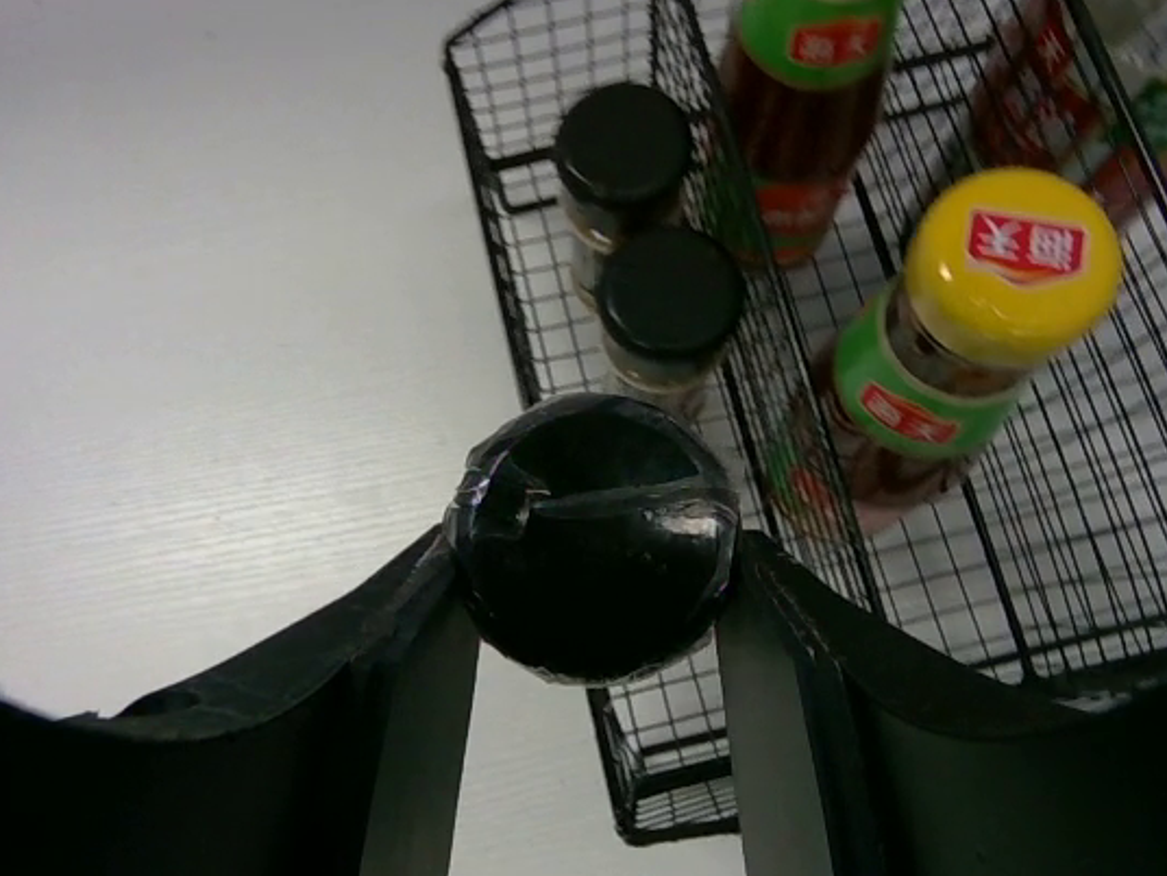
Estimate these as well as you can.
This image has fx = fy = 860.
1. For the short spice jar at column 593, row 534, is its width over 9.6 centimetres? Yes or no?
No
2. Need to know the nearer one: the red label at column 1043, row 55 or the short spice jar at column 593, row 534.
The short spice jar
